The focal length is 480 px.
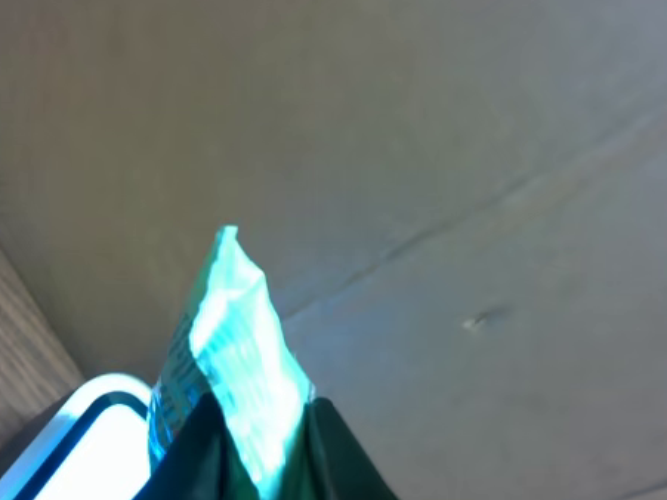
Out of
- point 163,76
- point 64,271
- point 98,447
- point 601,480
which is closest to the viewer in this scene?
point 98,447

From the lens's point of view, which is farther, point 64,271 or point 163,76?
point 64,271

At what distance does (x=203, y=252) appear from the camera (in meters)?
0.25

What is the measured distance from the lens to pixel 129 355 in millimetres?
280

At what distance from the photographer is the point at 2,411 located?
0.765ft

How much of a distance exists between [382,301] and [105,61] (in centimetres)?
19.9

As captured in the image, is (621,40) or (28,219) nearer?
(621,40)

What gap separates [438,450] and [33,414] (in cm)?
21.4

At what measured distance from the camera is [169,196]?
255 millimetres

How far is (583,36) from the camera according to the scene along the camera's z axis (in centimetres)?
18.9

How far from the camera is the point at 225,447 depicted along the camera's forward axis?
0.249 feet

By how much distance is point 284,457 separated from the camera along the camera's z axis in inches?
3.09

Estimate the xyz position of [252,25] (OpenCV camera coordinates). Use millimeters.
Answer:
(-39, -107, 225)

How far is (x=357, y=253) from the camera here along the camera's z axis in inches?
9.06

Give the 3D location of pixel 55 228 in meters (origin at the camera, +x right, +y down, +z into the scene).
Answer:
(-0.174, -0.013, 0.283)

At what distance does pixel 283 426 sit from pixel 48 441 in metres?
0.14

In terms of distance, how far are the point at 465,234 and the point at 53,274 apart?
0.24 m

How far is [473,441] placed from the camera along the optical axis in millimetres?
233

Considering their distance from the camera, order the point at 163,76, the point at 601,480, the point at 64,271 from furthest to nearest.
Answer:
the point at 64,271
the point at 163,76
the point at 601,480

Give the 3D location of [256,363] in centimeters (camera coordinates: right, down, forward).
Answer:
(-1.4, 2.0, 8.5)

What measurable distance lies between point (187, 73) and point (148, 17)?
38 millimetres

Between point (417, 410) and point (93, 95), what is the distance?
9.59 inches

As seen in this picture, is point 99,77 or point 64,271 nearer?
point 99,77
